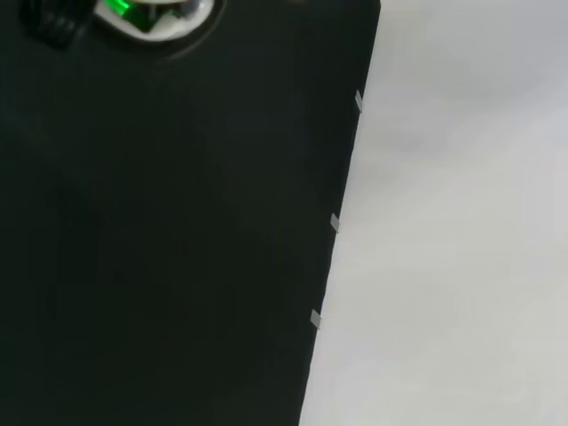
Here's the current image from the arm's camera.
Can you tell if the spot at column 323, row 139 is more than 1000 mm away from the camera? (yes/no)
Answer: No
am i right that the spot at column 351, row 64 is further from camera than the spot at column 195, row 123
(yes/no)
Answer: Yes
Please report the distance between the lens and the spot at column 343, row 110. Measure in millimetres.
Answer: 937 mm
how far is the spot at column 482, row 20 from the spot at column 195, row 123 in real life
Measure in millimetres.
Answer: 711 mm
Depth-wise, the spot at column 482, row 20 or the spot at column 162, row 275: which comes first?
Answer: The spot at column 162, row 275
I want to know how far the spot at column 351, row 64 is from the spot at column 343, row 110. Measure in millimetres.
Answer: 91 mm
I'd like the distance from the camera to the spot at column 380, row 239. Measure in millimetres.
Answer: 895 mm
